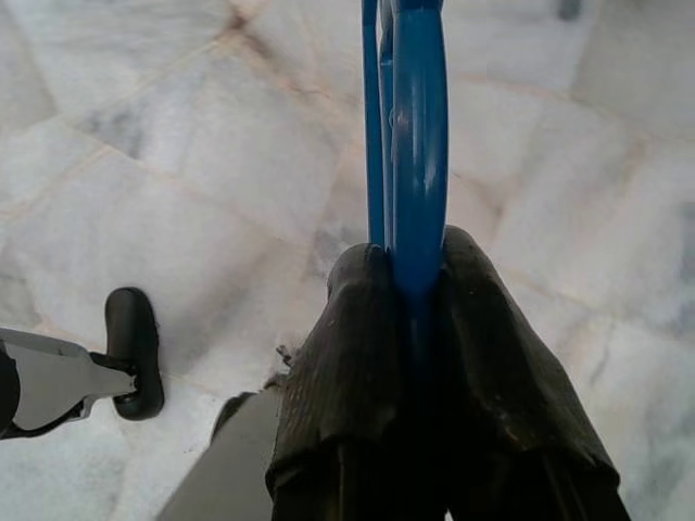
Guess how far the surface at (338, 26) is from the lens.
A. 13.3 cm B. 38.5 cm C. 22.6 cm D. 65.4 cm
D. 65.4 cm
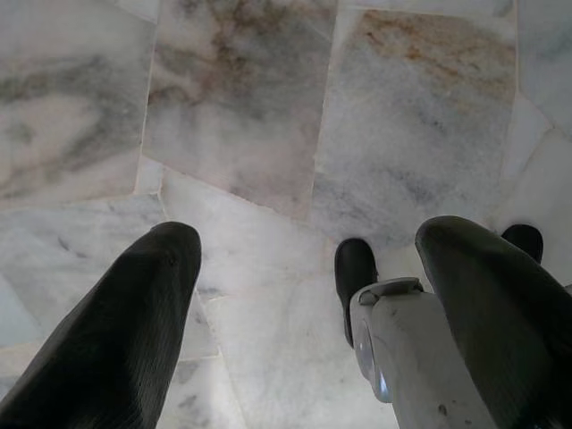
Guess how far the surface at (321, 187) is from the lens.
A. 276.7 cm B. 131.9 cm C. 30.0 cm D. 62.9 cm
D. 62.9 cm
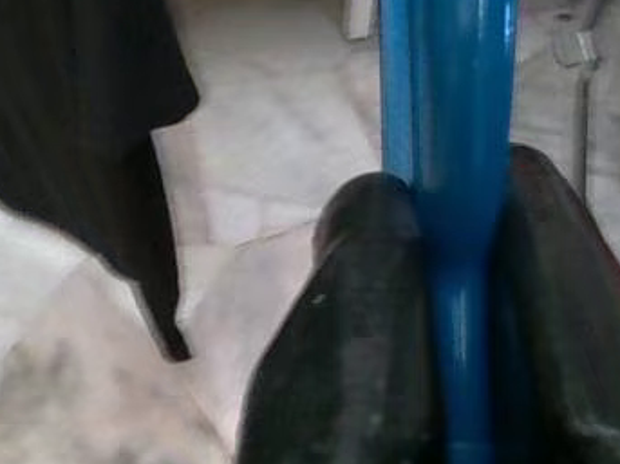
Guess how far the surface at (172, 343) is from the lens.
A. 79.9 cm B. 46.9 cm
A. 79.9 cm
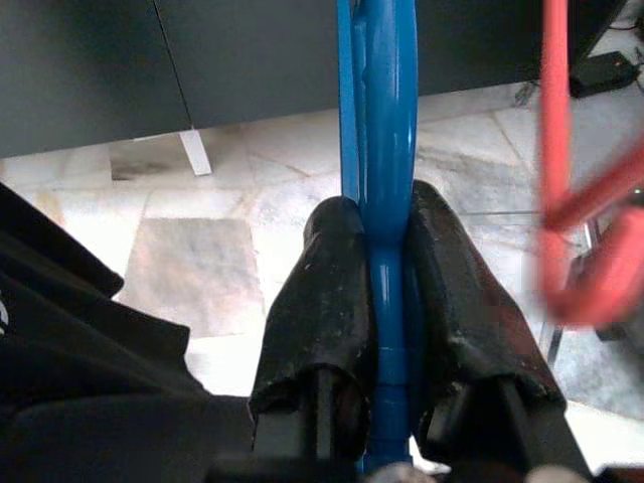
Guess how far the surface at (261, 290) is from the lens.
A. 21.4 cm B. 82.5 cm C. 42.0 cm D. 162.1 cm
B. 82.5 cm
